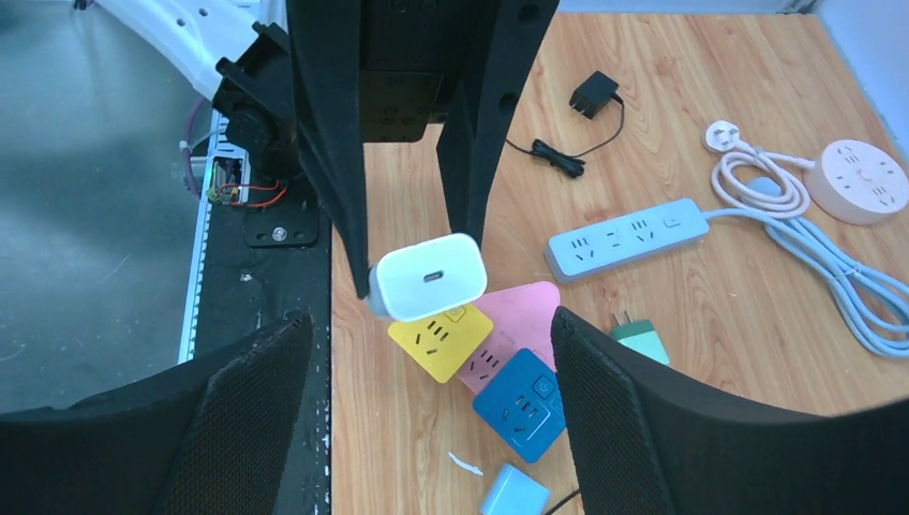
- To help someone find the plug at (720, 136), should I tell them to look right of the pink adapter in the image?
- yes
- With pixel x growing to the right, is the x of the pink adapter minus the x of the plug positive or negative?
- negative
